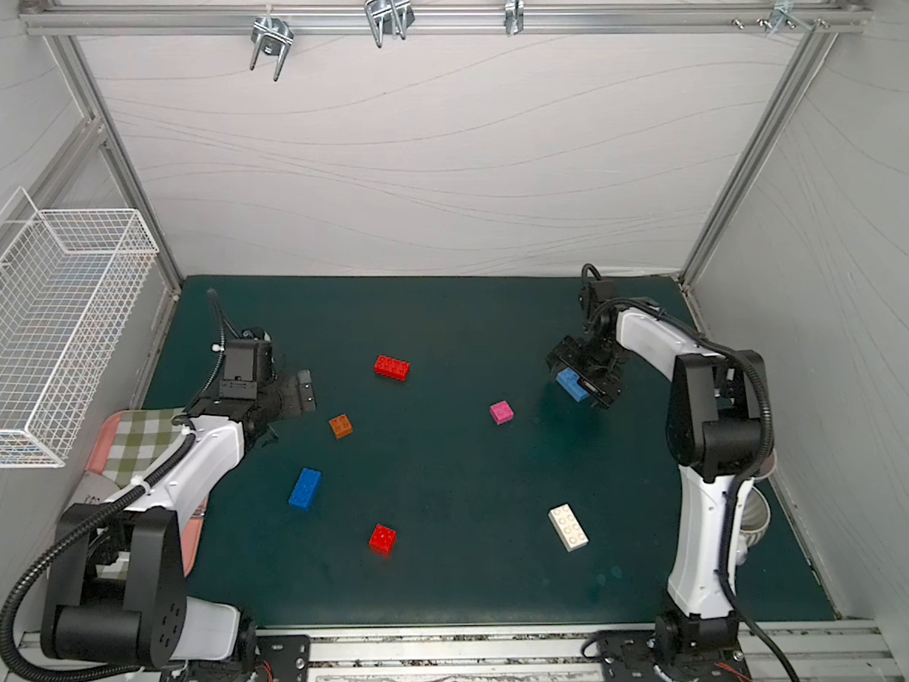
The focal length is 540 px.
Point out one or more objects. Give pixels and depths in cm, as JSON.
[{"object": "red sloped lego brick", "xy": [396, 369], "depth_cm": 106.5}, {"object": "metal bracket clamp", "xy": [783, 12], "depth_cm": 78.5}, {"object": "metal ring clamp", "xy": [514, 20], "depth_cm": 79.6}, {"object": "aluminium top crossbar", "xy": [31, 18], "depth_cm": 77.9}]
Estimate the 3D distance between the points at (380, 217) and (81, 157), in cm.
54.0
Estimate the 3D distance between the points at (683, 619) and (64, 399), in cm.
77.2
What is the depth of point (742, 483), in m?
0.589
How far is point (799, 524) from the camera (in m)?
0.938
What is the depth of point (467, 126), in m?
0.997
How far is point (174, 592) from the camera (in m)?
0.455
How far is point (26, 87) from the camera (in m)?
0.785
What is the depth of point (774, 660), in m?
0.722
